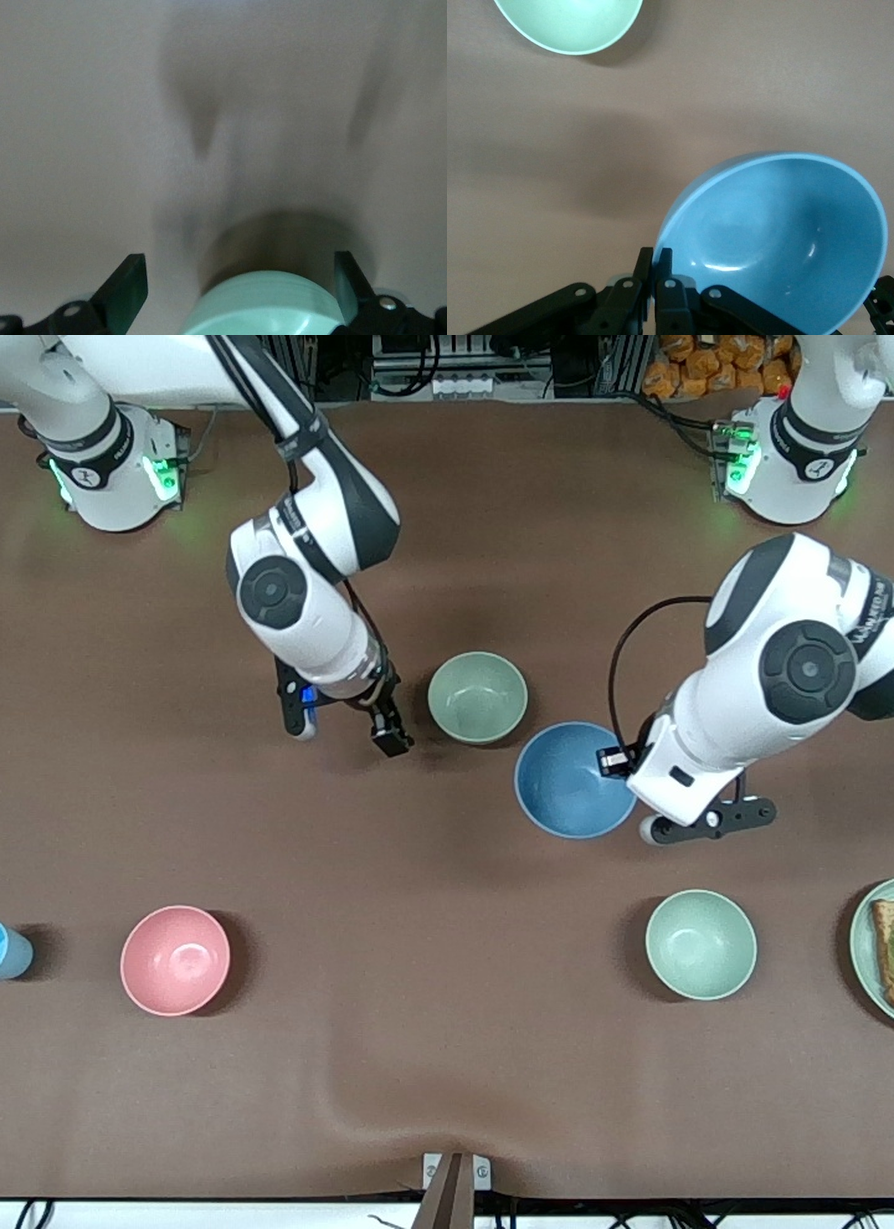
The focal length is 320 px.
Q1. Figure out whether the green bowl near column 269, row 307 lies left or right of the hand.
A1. right

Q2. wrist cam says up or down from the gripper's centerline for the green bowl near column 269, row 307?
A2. down

